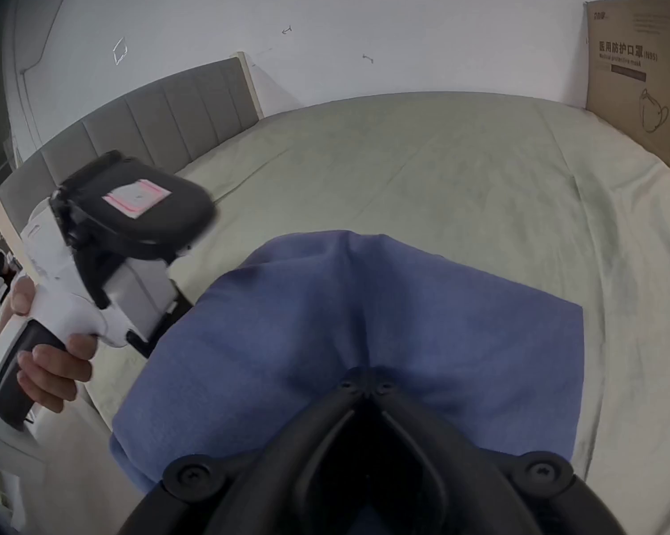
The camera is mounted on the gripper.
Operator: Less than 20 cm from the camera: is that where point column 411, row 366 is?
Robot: Yes
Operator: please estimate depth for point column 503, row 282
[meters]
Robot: 0.131 m
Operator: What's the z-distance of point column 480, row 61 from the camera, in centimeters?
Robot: 63.2 cm
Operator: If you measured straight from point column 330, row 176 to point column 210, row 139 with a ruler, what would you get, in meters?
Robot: 0.833 m
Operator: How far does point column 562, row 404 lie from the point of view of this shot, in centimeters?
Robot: 7.9 cm
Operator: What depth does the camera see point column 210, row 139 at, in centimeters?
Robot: 86.0 cm
